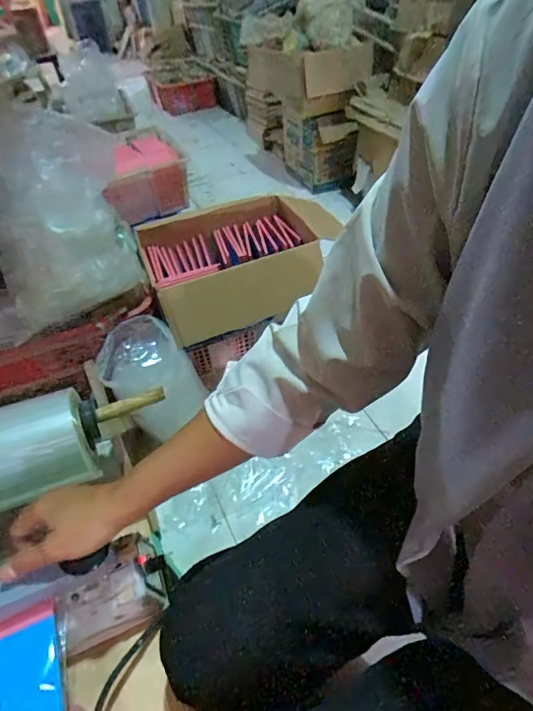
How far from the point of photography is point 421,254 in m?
0.249

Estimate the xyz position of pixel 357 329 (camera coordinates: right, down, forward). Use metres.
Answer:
(0.068, -0.019, 0.306)

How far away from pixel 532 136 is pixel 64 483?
30.24 inches

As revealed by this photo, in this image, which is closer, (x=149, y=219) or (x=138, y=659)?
(x=138, y=659)

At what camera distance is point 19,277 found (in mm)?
704

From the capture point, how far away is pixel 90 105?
2211mm

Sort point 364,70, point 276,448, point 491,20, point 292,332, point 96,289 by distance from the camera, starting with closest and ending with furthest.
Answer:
point 491,20 < point 292,332 < point 276,448 < point 96,289 < point 364,70

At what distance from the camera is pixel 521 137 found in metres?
0.187

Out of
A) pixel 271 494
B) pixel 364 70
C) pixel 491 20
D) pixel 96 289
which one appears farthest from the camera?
pixel 364 70

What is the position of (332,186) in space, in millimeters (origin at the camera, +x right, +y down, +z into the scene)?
(297, -764, 1857)

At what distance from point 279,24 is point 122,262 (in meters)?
1.573

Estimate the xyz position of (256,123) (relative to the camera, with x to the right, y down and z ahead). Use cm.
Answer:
(-5.5, -129.9, 230.6)

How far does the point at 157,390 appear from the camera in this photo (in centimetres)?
77.2

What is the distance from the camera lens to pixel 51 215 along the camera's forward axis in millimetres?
687

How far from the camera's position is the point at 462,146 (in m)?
0.205

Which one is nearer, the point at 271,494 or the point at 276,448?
the point at 276,448

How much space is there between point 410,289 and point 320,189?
5.719ft

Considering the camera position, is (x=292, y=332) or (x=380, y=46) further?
(x=380, y=46)

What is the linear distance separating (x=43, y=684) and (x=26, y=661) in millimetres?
26

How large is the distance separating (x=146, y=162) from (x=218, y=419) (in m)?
1.313

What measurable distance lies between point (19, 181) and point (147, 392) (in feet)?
1.374

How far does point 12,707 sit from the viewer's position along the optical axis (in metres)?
0.338

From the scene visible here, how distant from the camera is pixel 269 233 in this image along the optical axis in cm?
110.9
